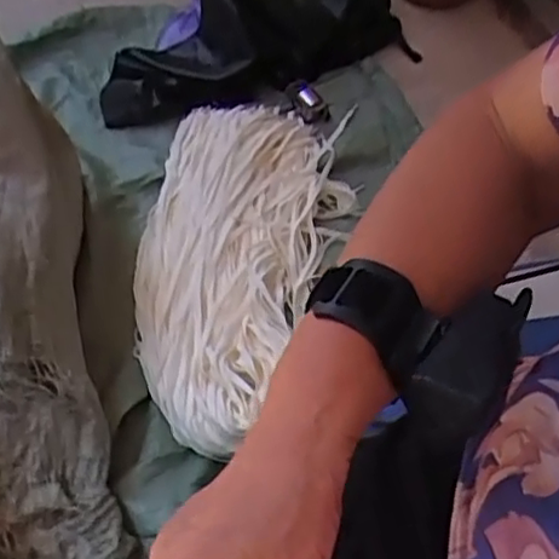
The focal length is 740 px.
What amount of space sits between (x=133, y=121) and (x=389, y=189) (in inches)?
34.11

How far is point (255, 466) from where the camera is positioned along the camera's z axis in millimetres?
293

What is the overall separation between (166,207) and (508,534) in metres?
0.755

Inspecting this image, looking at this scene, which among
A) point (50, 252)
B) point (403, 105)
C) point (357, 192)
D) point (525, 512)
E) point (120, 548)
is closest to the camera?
point (525, 512)

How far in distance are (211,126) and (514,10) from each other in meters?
0.556

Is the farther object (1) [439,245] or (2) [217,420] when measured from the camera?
(2) [217,420]

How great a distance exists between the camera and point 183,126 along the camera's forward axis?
3.640 feet

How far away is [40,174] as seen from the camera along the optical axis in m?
0.813

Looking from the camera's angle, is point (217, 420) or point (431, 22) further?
point (431, 22)

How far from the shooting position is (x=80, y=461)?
71.7 centimetres

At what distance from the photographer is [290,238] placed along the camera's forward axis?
960mm

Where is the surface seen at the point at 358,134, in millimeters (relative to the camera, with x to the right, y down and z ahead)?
(117, -213, 1111)

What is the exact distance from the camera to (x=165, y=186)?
1.043 metres

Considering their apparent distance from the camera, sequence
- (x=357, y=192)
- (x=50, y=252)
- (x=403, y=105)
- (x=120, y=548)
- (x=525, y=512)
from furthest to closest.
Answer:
1. (x=403, y=105)
2. (x=357, y=192)
3. (x=50, y=252)
4. (x=120, y=548)
5. (x=525, y=512)

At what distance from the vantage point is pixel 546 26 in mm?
1261

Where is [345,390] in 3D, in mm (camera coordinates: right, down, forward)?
(27, 45, 301)

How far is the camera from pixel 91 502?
701mm

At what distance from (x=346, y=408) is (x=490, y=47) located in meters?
1.119

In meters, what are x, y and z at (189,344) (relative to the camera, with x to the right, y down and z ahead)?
(-0.104, 0.075, 0.852)

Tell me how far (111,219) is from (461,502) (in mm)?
736

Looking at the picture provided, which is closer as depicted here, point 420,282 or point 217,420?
point 420,282

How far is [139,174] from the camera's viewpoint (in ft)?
3.534

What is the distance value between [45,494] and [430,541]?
393 mm
